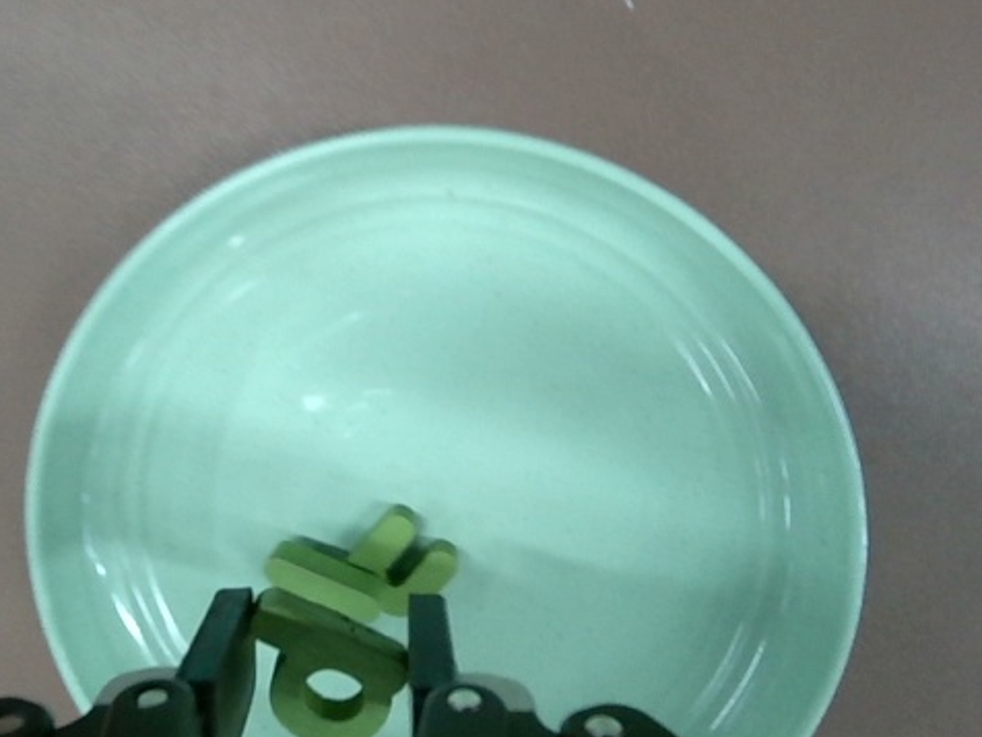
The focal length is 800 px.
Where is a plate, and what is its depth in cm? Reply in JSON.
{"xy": [469, 325], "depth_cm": 20.0}
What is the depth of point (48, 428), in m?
0.197
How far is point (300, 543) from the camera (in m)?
0.214
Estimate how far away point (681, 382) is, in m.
0.193
